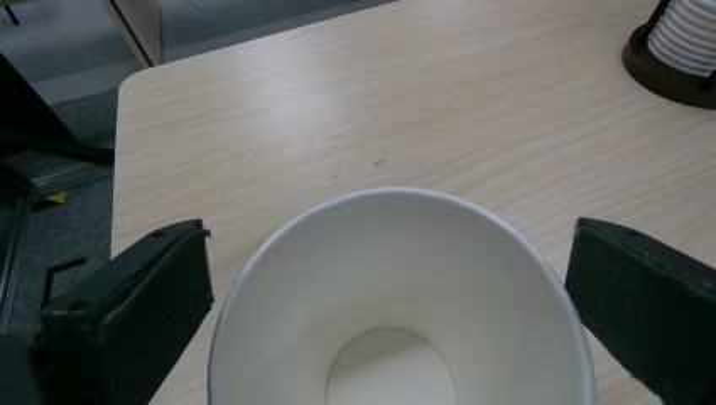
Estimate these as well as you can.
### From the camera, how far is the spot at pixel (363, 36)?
~34.8 cm

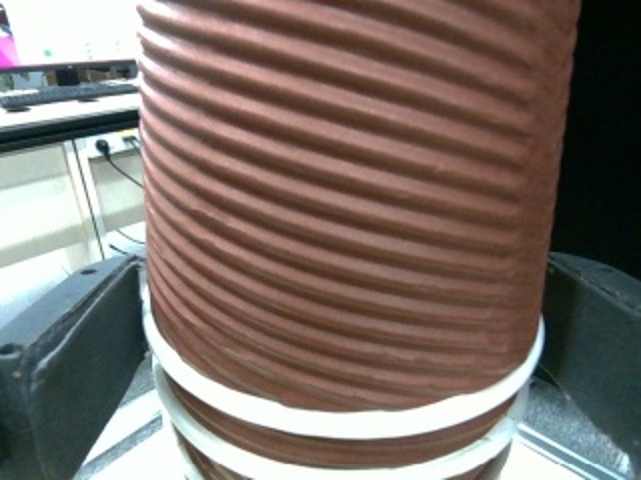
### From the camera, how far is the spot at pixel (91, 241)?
~138.5 cm

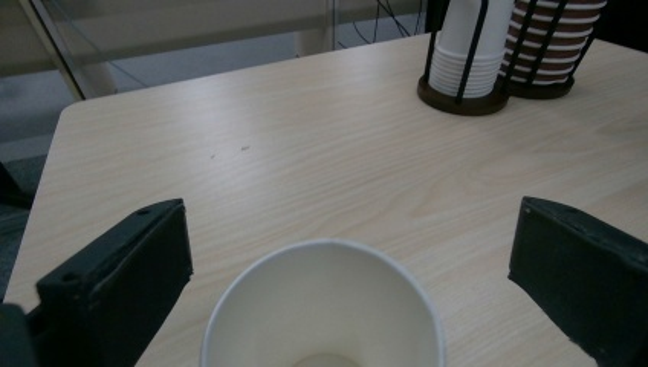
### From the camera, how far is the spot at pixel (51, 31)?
~119.2 cm

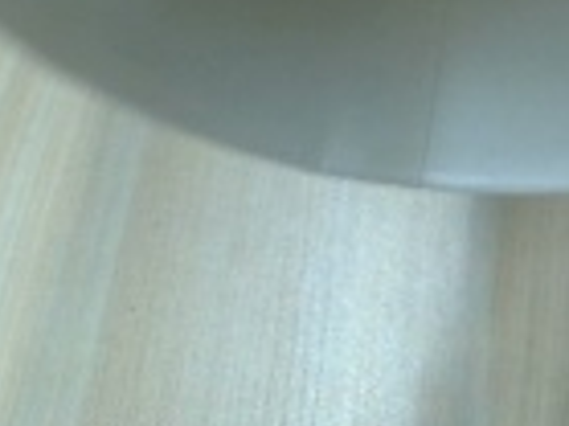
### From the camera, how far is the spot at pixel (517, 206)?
~16.9 cm

